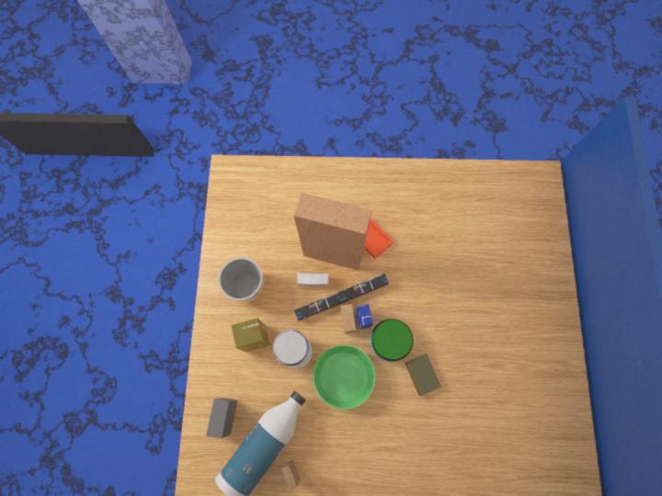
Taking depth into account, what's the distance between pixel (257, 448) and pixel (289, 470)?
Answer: Approximately 7.0 centimeters.
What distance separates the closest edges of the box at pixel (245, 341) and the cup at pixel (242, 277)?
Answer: Approximately 4.5 centimeters.
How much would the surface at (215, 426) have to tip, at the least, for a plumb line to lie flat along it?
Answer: Approximately 90 deg.
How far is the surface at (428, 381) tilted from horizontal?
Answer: Approximately 0 deg.
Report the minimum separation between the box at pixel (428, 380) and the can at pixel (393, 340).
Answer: Approximately 0.8 centimeters.
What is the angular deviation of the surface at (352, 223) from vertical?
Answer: Approximately 90 deg.
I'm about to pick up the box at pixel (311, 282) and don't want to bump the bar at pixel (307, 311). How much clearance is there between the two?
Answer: Approximately 2.2 centimeters.
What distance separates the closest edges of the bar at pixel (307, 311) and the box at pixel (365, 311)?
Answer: Approximately 2.6 centimeters.
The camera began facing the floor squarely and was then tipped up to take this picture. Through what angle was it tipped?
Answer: Approximately 17 deg.
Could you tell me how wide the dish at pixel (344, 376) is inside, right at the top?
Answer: Approximately 11.8 centimeters.
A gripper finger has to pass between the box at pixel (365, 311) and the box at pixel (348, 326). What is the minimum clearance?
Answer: Approximately 0.7 centimeters.
